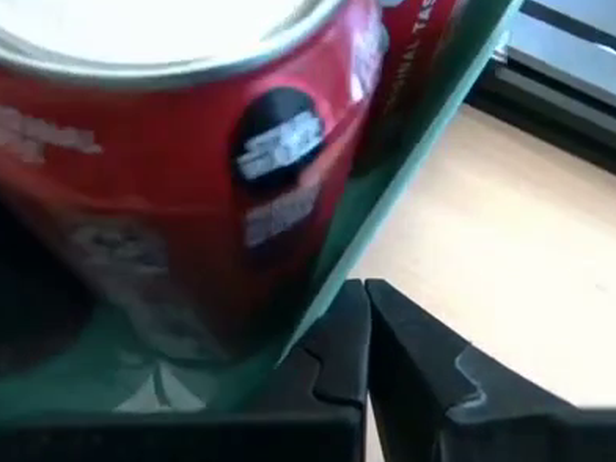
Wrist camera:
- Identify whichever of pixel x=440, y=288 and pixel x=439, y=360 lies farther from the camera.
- Pixel x=440, y=288 sits farther back.
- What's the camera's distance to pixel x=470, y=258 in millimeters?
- Maybe 187 millimeters.
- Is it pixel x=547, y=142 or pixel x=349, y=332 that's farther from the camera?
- Pixel x=547, y=142, by depth.
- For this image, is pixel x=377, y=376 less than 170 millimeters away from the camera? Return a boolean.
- true
